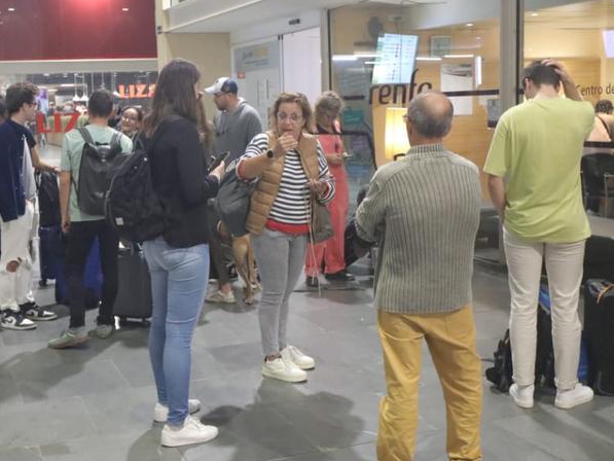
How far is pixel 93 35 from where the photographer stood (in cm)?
1853

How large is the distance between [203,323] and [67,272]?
1.18m

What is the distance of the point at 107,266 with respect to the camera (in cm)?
513

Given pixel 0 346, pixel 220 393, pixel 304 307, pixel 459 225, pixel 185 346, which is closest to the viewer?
pixel 459 225

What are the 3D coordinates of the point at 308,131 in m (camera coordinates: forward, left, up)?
(4.90, 0.00, 0.61)

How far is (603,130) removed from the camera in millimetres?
6511

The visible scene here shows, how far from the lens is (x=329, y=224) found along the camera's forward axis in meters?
4.54

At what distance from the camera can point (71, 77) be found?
18551 millimetres

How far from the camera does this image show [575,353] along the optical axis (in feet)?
13.9

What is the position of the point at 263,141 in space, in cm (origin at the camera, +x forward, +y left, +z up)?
(427, 24, 48)

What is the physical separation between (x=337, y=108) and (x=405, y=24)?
269 centimetres

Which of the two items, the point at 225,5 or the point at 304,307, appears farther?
the point at 225,5

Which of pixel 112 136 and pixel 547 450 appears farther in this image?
pixel 112 136

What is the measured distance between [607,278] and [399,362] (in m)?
4.11

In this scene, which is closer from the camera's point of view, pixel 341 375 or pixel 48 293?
pixel 341 375

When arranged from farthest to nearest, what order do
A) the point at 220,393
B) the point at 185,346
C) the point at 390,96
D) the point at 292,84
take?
the point at 292,84 > the point at 390,96 > the point at 220,393 > the point at 185,346

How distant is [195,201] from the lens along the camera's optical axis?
3.44 meters

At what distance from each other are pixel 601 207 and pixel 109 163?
4.03 meters

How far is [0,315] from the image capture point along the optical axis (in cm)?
597

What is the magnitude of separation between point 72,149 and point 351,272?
3.47 m

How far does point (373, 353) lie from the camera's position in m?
5.16

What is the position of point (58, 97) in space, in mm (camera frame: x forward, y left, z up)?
(18226, 5947, 3188)

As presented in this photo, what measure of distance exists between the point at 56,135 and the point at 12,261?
7.91 m
